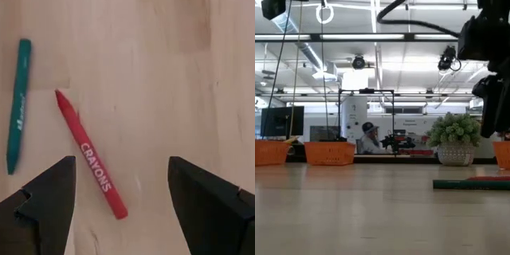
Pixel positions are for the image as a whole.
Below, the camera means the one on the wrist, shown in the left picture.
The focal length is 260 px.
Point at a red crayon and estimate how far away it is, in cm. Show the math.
Pixel: (90, 155)
Opposite edges: (57, 90), (123, 217)
Size in the image = √((123 - 57)² + (217 - 90)²) = 143 px
Physical size ≈ 8.9 cm
Distance from the camera = focal length · physical size / size in the image = 260 · 8.9 / 143 = 16.2 cm
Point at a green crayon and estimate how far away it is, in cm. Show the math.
Pixel: (17, 107)
Opposite edges: (11, 174), (26, 39)
Size in the image = √((26 - 11)² + (174 - 39)²) = 136 px
Physical size ≈ 8.8 cm
Distance from the camera = focal length · physical size / size in the image = 260 · 8.8 / 136 = 16.8 cm
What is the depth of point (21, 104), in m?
0.167
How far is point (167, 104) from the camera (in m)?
0.163
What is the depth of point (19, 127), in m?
0.165
